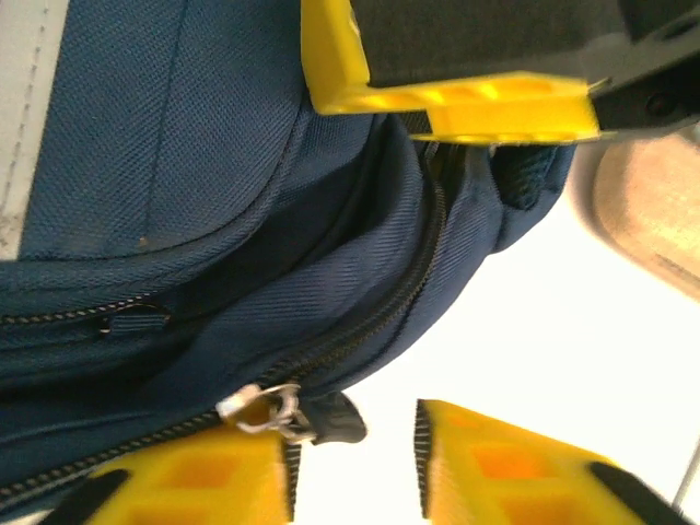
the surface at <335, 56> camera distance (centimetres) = 7.6
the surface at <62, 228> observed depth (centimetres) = 7.4
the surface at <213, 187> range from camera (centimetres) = 8.8
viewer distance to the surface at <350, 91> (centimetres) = 7.6
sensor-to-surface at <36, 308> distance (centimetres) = 7.5
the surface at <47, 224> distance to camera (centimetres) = 7.3
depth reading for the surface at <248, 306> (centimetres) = 8.9
